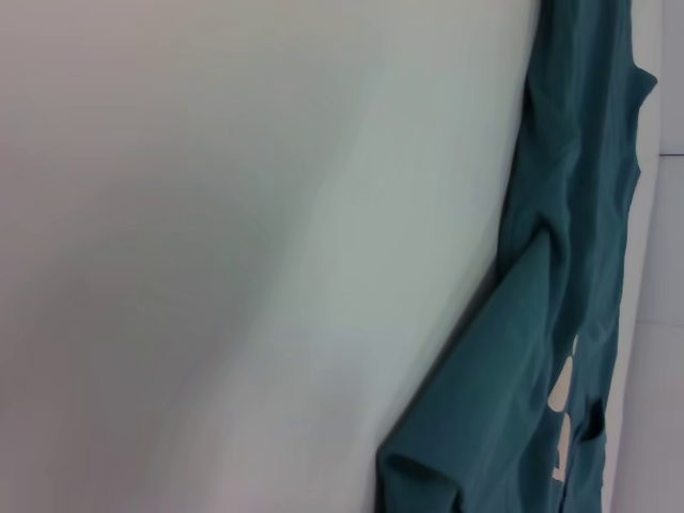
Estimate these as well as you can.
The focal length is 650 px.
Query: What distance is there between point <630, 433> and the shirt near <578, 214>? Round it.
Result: 74 cm
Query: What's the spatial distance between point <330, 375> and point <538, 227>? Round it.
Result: 17 cm
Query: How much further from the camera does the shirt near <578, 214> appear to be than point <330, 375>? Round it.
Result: 26 cm
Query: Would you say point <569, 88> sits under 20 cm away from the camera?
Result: nope
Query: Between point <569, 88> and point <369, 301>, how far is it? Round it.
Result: 20 cm
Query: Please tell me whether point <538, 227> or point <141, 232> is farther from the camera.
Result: point <538, 227>
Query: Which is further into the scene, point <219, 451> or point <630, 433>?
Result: point <630, 433>
